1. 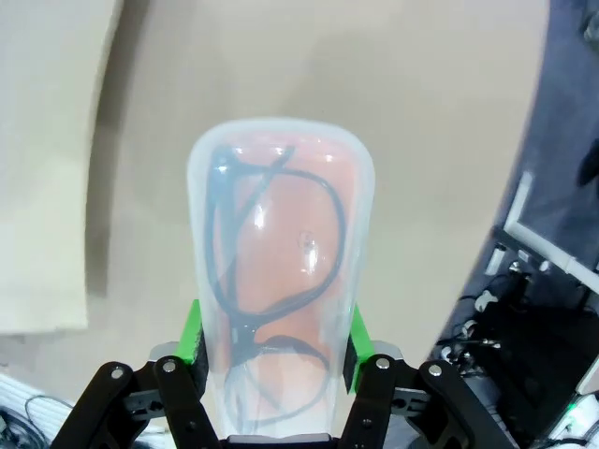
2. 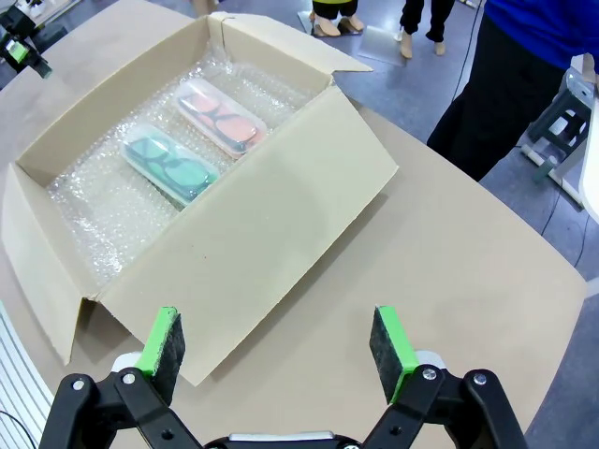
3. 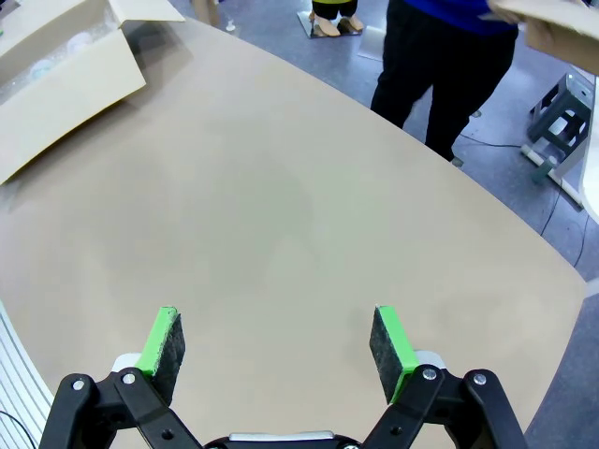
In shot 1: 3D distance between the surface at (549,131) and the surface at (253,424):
160.1 cm
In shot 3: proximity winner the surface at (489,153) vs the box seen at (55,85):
the box seen at (55,85)
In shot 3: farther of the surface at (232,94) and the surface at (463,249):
the surface at (232,94)
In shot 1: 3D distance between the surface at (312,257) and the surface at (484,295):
153.3 cm
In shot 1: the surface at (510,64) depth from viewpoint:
23.4 cm
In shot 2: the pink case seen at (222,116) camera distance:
43.0 cm
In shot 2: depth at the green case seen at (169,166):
40.0 cm
